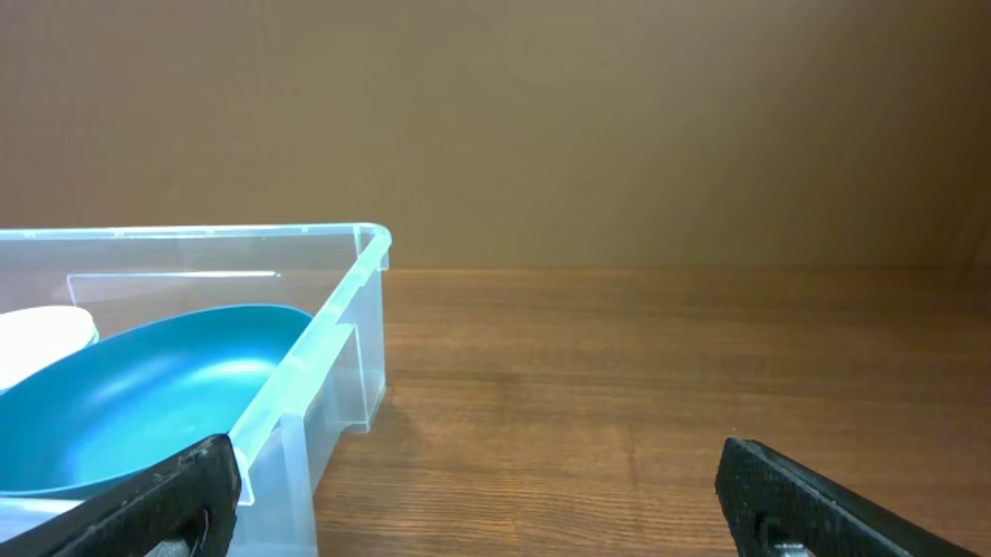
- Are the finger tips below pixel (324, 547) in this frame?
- No.
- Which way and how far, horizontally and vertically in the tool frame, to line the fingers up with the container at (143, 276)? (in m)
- Move 0.295 m to the left and 0.103 m down.
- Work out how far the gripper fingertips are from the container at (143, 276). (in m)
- Estimated at 0.439 m.
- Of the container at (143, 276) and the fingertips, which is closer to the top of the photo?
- The container at (143, 276) is closer to the top edge than the fingertips.
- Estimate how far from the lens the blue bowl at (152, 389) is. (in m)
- Around 0.377 m.
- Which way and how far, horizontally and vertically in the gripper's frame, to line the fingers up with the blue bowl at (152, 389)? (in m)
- To center the blue bowl at (152, 389) on the tool axis, the gripper moves 0.258 m to the left and 0.163 m down.
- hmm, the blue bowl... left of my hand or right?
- Left, no doubt.
